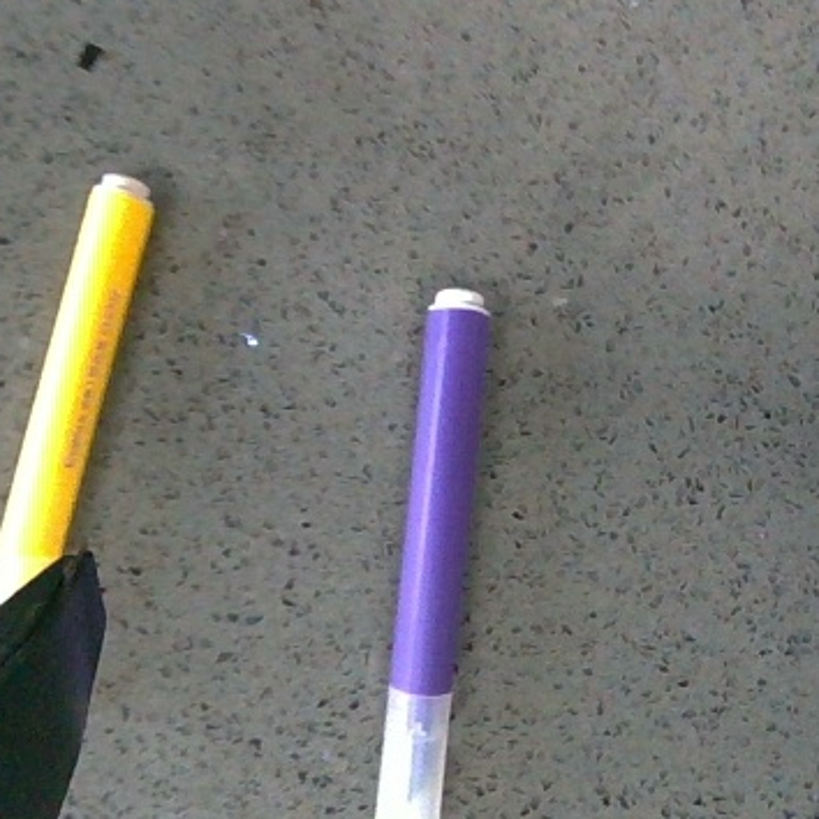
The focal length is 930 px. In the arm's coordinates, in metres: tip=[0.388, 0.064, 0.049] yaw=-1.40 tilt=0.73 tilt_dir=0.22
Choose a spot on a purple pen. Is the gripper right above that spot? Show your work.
Purple pen: pixel (443, 514)
Spot straight below the gripper: (422, 583)
Offset right in the picture ≈ 0.005 m
Offset up in the picture ≈ 0.016 m
Picture right, in the arm's axes = (cos(yaw), sin(yaw)) = (cos(-1.40), sin(-1.40)) = (0.170, -0.985)
Picture up, in the arm's axes = (-sin(yaw), cos(yaw)) = (0.985, 0.170)
Move = offset right × picture right + offset up × picture up = 0.005 × (0.170, -0.985) + 0.016 × (0.985, 0.170) = (0.017, -0.002) m
Goal = tip + move = (0.388, 0.064) + (0.017, -0.002) = (0.405, 0.062) m
Length of the move = √(0.017² + (-0.002)²) = 0.017 m
Lined up (within 0.02 m)? 0.017 < 0.02, so yes
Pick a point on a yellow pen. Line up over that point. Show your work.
Yellow pen: pixel (77, 378)
Spot straight below the gripper: (422, 583)
Offset right in the picture ≈ -0.085 m
Offset up in the picture ≈ 0.048 m
Picture right, in the arm's axes = (cos(yaw), sin(yaw)) = (cos(-1.40), sin(-1.40)) = (0.170, -0.985)
Picture up, in the arm's axes = (-sin(yaw), cos(yaw)) = (0.985, 0.170)
Move = offset right × picture right + offset up × picture up = -0.085 × (0.170, -0.985) + 0.048 × (0.985, 0.170) = (0.033, 0.092) m
Goal = tip + move = (0.388, 0.064) + (0.033, 0.092) = (0.421, 0.156) m
Length of the move = √(0.033² + 0.092²) = 0.098 m
Lined up before the move (within 0.02 m)? 0.098 ≥ 0.02, so no
